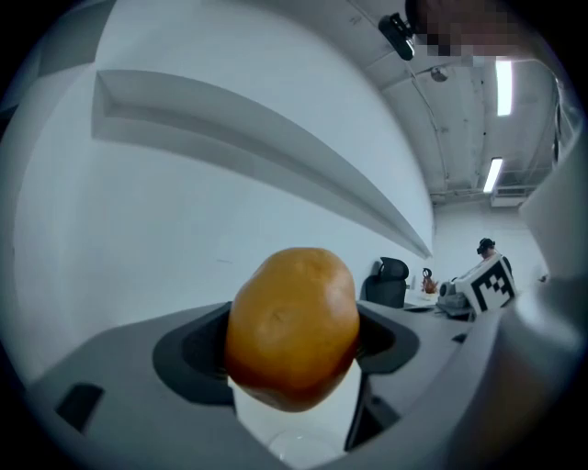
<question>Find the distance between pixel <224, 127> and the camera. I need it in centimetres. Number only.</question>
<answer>38.8</answer>
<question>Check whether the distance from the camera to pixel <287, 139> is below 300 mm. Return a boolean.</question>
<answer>False</answer>
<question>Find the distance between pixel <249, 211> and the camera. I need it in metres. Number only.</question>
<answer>0.451</answer>
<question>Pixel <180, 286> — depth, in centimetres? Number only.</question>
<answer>32.6</answer>
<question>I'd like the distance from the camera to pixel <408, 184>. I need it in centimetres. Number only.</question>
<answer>106.3</answer>
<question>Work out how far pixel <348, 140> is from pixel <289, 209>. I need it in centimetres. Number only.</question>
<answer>40.0</answer>
